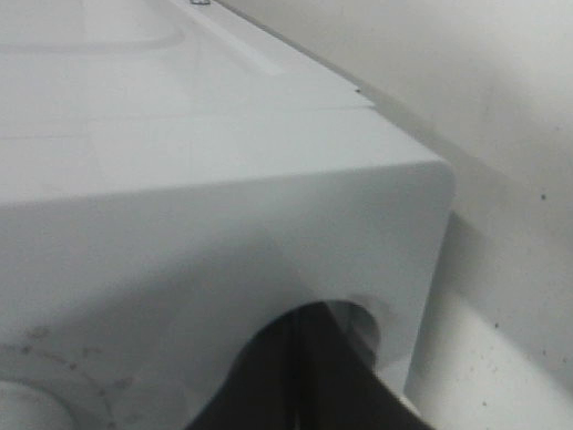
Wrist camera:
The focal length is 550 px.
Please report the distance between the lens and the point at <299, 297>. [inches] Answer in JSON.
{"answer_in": 4.1}
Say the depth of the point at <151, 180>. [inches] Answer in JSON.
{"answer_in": 3.3}
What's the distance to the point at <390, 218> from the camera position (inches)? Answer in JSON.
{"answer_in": 4.1}
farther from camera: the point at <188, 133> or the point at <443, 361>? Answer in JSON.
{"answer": "point at <443, 361>"}
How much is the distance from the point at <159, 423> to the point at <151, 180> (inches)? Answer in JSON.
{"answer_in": 1.9}
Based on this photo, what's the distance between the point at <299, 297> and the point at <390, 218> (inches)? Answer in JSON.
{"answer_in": 0.9}
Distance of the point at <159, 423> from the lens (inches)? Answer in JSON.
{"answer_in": 4.1}
